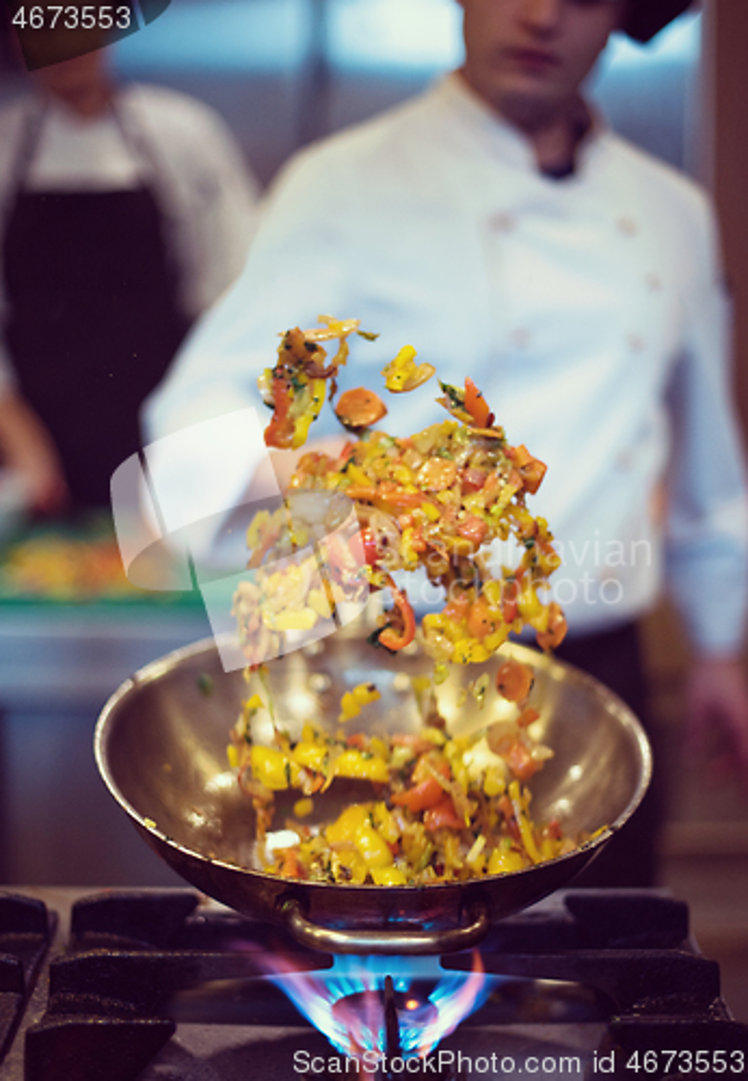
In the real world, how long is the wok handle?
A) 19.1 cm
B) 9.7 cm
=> B)
